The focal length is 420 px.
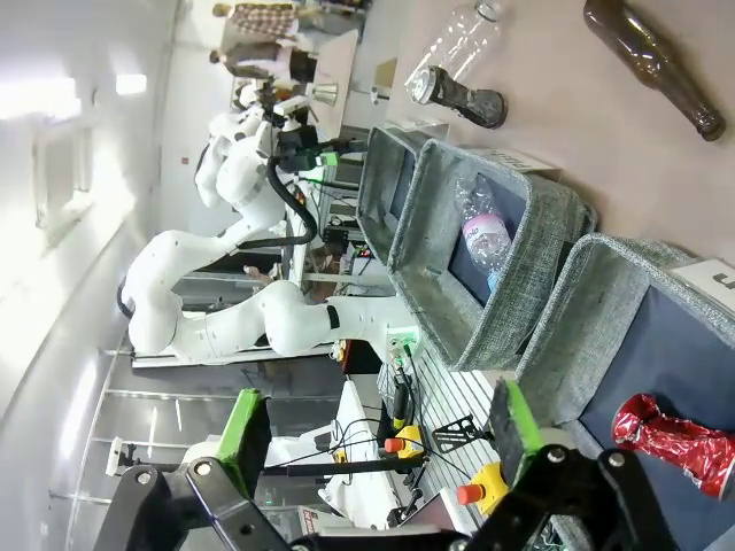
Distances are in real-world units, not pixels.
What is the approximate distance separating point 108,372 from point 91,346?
34.8 cm

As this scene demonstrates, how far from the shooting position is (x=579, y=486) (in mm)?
87

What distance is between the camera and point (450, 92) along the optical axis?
0.514m

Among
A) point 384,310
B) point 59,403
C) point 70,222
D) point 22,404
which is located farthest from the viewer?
point 70,222

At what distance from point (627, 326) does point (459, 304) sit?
27.9 cm

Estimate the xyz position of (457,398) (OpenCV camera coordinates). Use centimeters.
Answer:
(19.7, 25.4, 88.0)

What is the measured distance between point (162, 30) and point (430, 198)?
580.2 cm

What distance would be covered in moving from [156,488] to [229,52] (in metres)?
5.768

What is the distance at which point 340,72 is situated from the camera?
7.722ft

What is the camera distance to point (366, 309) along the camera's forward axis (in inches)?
41.86

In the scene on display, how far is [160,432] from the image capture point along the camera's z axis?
3.188 metres

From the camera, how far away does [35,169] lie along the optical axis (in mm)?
2211

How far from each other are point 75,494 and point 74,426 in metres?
0.584

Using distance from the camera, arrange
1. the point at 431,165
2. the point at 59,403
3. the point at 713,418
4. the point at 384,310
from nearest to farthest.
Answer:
the point at 713,418
the point at 431,165
the point at 384,310
the point at 59,403

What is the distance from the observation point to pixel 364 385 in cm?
161.8

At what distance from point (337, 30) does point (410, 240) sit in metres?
5.224

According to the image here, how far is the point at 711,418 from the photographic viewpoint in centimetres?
23.4

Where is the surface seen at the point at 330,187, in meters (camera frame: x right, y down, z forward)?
(-0.206, -0.520, 2.203)

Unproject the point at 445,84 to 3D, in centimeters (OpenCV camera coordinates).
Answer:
(10.3, -26.7, 50.6)

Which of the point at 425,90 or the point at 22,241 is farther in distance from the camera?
the point at 22,241

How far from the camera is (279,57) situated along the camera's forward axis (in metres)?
4.802

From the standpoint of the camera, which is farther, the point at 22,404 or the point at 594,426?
the point at 22,404

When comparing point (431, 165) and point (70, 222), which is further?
point (70, 222)
